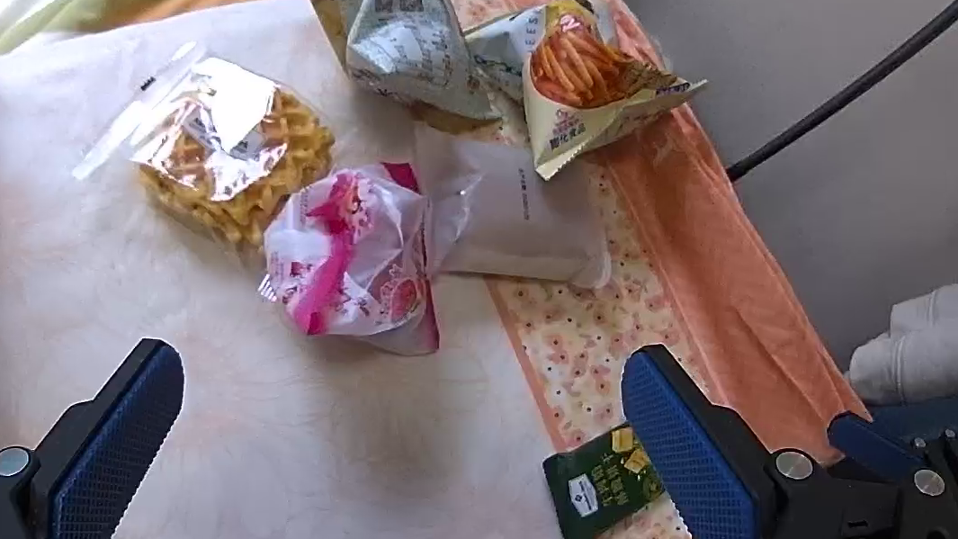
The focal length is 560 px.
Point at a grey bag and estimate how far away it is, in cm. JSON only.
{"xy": [397, 26], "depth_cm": 25.3}
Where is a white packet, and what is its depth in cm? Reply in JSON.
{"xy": [518, 206], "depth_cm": 25.7}
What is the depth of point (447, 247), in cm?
24.8
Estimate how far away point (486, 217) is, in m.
0.251
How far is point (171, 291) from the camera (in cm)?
23.2
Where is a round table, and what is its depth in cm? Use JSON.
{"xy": [316, 498], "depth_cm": 20.6}
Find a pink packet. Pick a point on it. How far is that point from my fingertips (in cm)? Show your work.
Where the fingertips would meet: pixel (402, 338), depth: about 13.1 cm
Pink packet: pixel (356, 265), depth: about 20.1 cm
Forward = object depth - fingertip depth = 20.1 - 13.1 = 7.0 cm
Right of the fingertips: about -1.7 cm
Down from the fingertips: about -0.9 cm
Straight-line distance = sqrt(forward^2 + right^2 + down^2) = sqrt(7.0^2 + (-1.7)^2 + (-0.9)^2) = 7.3 cm
